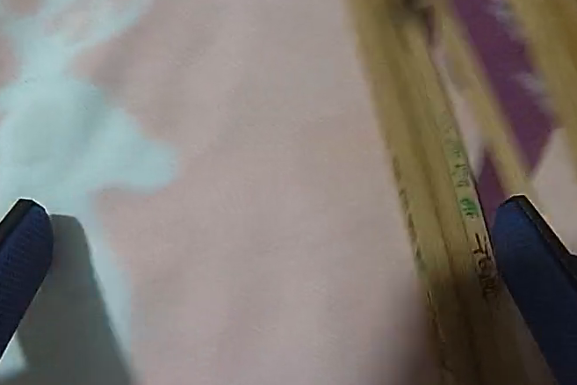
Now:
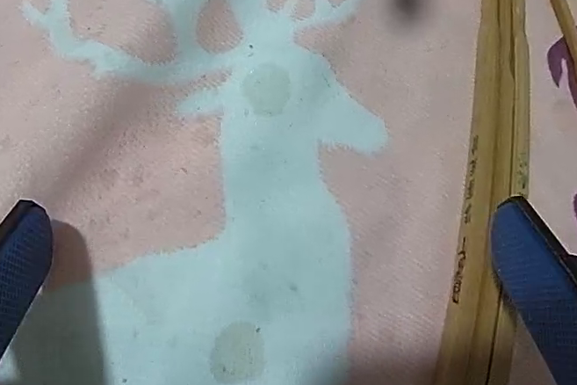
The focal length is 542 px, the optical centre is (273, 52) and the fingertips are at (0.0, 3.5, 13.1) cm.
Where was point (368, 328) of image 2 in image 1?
out of view
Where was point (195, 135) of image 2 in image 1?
out of view
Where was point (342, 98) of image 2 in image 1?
[117, 127]
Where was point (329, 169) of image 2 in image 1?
[100, 214]
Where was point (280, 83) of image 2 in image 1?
[46, 122]
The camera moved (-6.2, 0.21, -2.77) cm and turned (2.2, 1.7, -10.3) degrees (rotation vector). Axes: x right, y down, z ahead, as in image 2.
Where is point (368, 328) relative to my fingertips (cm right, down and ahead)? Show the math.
Same point in image 1: out of view, so can't triangulate
Estimated depth ~ 11.5 cm
Right of the camera ~ 2.2 cm
Down from the camera ~ 6.5 cm
Offset = (right, down, depth) - fingertips = (2.2, 6.5, 11.5) - (0.0, 3.5, 13.1) = (2.2, 3.0, -1.6) cm
Between the fingers? no
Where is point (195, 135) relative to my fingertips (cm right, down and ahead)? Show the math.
Same point in image 1: out of view, so can't triangulate
Estimated depth ~ 13.6 cm
Right of the camera = (x - centre x) * depth / focal length = (195 - 273) * 13.6 / 542 = -2.0 cm
Down from the camera = (y - centre y) * depth / focal length = (135 - 52) * 13.6 / 542 = 2.1 cm
Offset = (right, down, depth) - fingertips = (-2.0, 2.1, 13.6) - (0.0, 3.5, 13.1) = (-2.0, -1.4, 0.5) cm
Between the fingers? maybe
